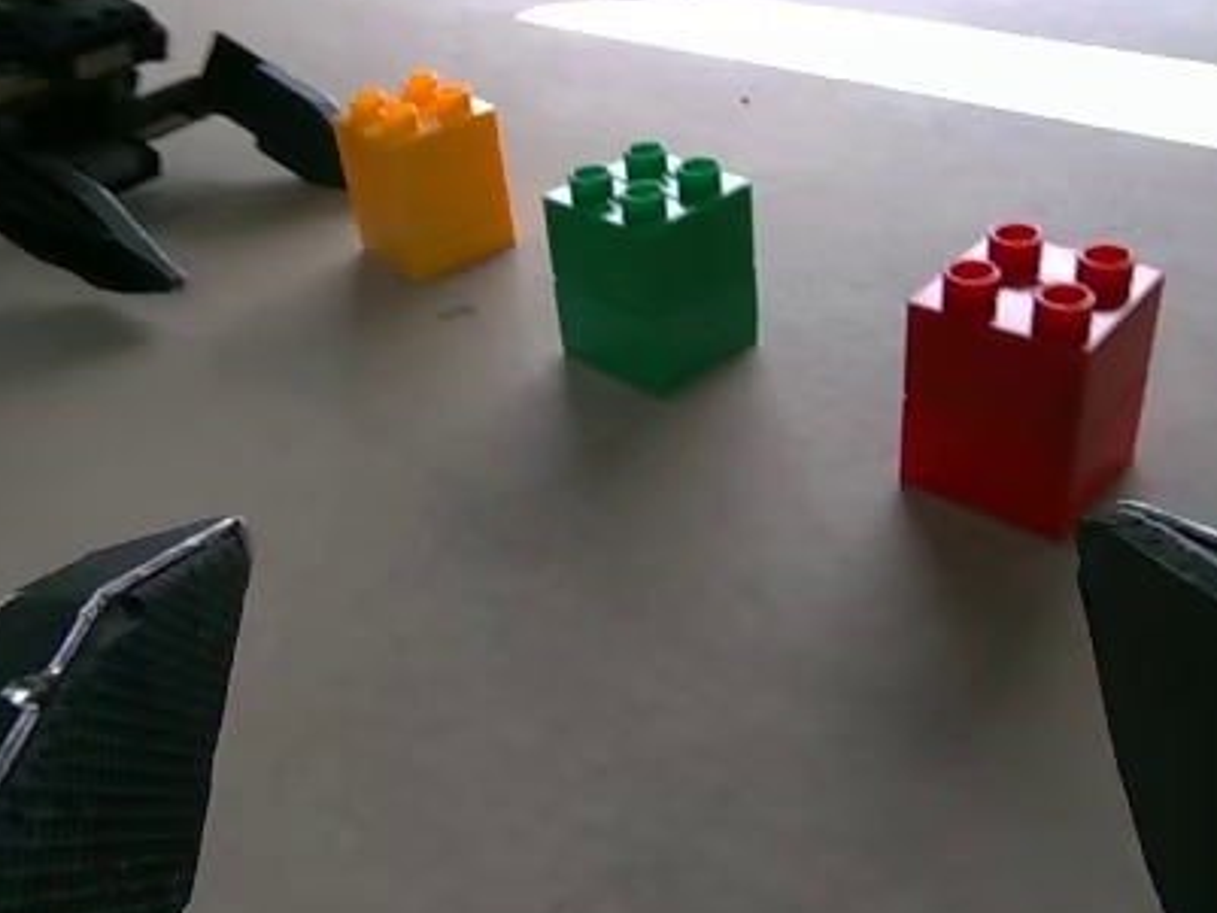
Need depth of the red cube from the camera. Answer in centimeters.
19.1
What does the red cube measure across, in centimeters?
4.1
